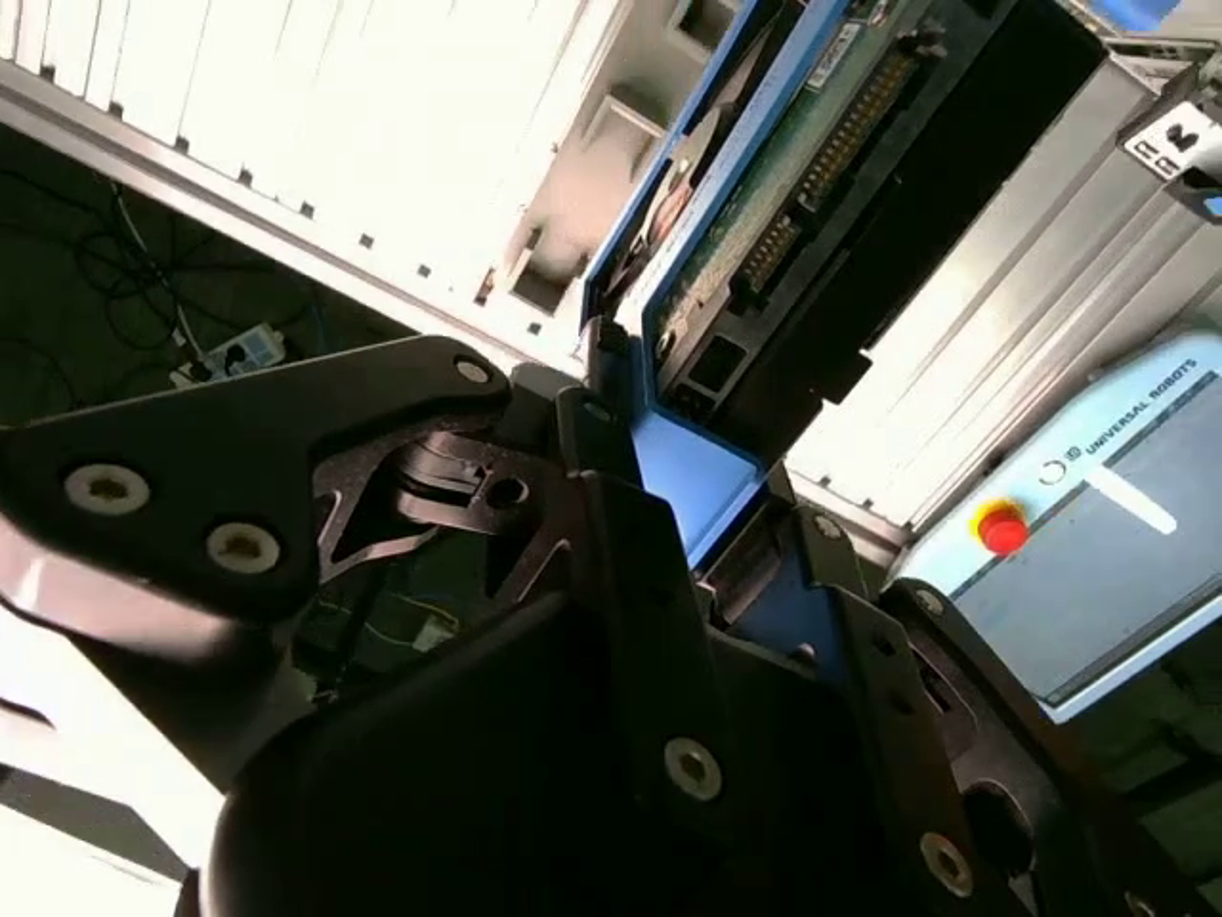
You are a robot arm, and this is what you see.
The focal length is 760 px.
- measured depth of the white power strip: 1.412 m
